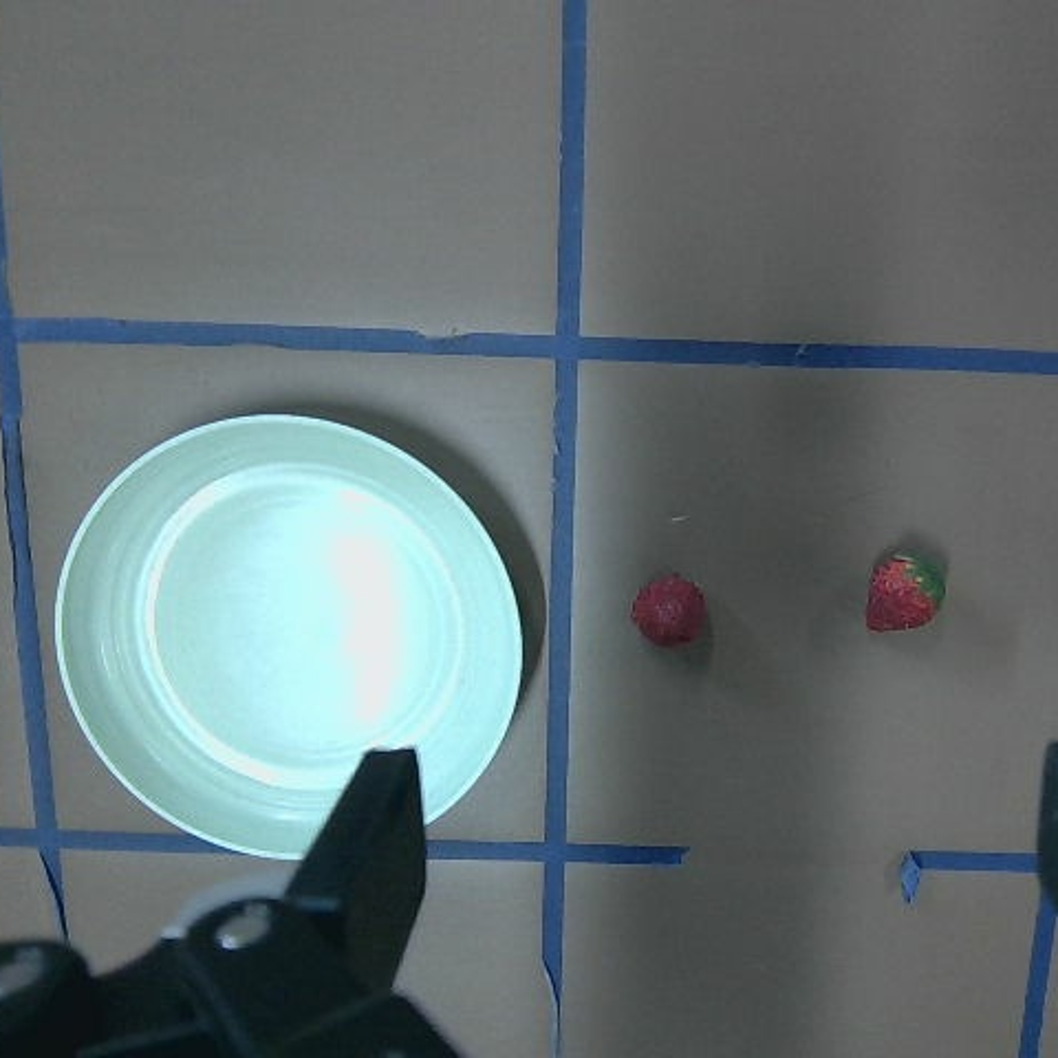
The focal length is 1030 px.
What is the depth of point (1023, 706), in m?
0.474
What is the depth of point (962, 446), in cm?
44.8
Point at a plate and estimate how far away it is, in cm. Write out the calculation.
Location: (287, 600)
Opposite edges: (68, 690), (506, 571)
Size in pixels = √((506 − 68)² + (690 − 571)²) = 454 px
Physical size ≈ 19.3 cm
Distance = focal length × physical size ÷ size in pixels = 1030 × 19.3 ÷ 454 = 43.8 cm
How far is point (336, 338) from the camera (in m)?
0.434
